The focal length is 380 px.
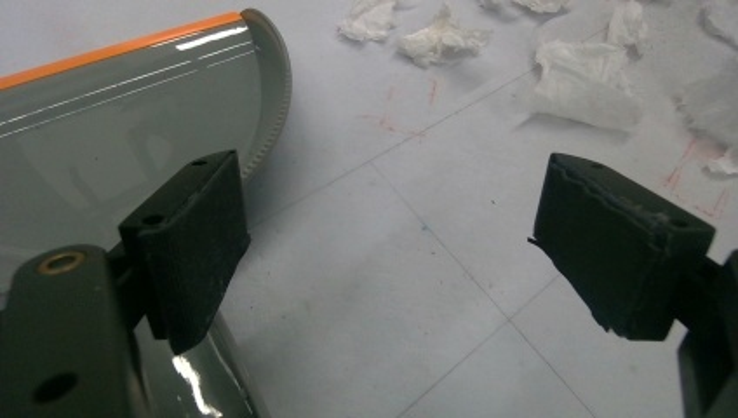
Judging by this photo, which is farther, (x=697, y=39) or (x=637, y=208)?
(x=697, y=39)

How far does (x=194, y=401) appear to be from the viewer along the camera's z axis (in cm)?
10.1

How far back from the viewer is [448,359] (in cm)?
14.0

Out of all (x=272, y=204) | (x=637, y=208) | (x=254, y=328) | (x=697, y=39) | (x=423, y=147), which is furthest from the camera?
(x=697, y=39)

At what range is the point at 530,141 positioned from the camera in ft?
0.641

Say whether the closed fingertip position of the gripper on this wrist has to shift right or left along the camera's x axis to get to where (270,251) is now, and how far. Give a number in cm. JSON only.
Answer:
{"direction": "left", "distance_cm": 4.6}

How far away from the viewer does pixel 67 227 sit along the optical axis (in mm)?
156

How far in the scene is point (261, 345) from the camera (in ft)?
0.454

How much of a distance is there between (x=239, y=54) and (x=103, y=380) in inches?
7.86

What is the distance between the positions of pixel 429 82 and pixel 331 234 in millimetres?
108

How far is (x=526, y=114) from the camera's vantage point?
0.205m

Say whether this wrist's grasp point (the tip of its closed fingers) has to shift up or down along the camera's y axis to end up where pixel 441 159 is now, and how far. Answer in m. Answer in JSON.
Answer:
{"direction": "up", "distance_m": 0.020}

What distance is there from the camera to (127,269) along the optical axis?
7.0 centimetres

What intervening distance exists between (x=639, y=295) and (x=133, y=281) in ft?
0.314

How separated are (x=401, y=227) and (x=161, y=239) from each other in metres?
0.112

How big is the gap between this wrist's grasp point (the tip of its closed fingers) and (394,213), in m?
0.063

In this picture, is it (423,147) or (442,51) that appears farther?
(442,51)

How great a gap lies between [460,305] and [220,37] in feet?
0.628

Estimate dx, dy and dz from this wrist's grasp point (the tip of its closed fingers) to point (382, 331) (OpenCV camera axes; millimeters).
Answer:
(0, 51, 36)

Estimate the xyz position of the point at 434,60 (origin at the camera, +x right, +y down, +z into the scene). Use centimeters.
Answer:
(3.8, -8.8, 22.2)

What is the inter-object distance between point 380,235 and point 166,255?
0.343 feet

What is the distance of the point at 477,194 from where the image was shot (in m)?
0.178

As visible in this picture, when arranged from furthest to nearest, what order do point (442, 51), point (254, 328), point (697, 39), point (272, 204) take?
point (697, 39), point (442, 51), point (272, 204), point (254, 328)

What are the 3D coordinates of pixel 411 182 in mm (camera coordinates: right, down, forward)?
(20, -13, 179)

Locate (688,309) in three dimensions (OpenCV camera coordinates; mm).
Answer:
(59, 18, 69)

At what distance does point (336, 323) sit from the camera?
0.474 ft

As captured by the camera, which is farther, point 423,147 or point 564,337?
point 423,147
